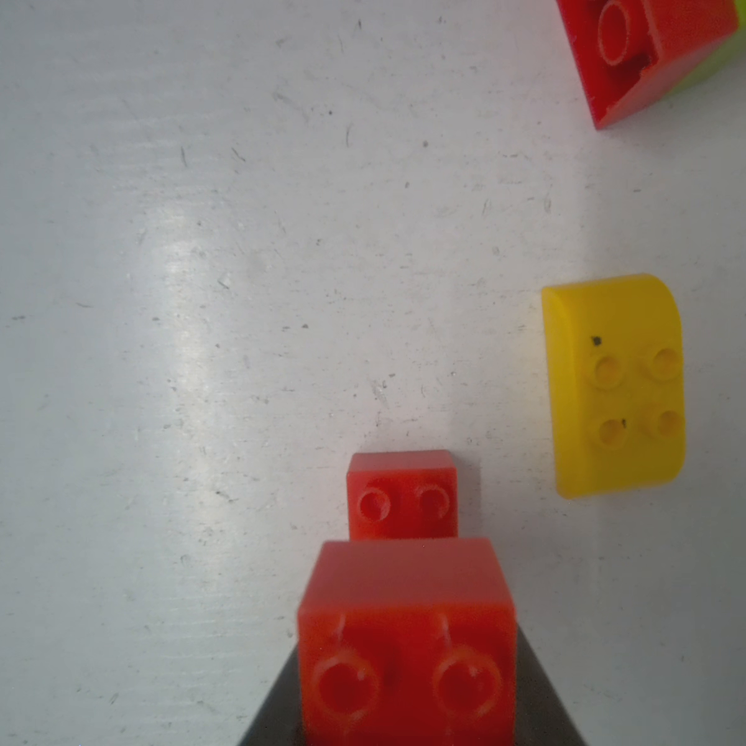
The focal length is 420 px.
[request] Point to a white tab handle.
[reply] No white tab handle visible
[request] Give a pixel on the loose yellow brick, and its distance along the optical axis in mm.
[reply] (615, 386), 115 millimetres
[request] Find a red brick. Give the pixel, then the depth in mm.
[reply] (406, 594), 62 millimetres
